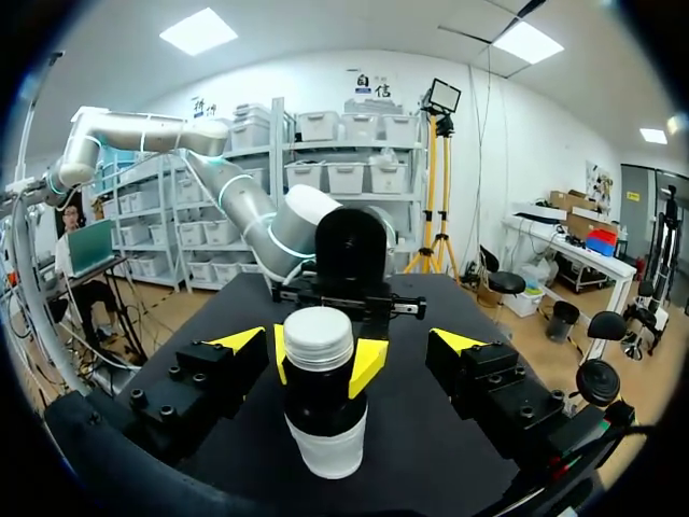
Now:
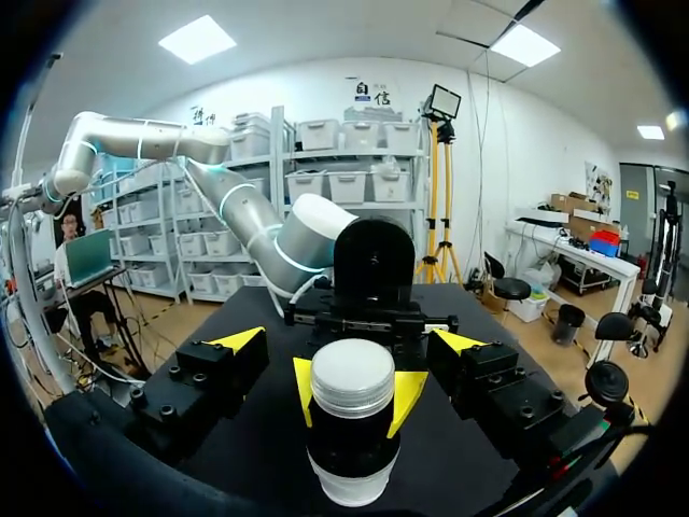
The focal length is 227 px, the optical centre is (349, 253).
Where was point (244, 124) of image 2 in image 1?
[245, 115]
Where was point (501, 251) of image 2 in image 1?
[498, 245]
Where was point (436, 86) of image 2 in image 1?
[436, 80]
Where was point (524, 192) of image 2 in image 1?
[523, 187]
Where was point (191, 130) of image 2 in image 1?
[191, 124]
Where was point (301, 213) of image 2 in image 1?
[293, 203]
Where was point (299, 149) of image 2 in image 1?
[299, 140]
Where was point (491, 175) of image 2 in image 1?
[490, 169]
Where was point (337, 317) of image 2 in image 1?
[317, 294]
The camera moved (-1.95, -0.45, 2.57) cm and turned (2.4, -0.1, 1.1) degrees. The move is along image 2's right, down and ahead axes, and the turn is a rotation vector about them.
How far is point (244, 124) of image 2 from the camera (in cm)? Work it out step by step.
Same point in image 1: (245, 115)
Lens distortion: too large to triangulate
Depth by eye: about 148.9 cm
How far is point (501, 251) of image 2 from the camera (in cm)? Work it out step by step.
Same point in image 1: (498, 245)
Lens distortion: too large to triangulate
Depth by eye: about 223.3 cm
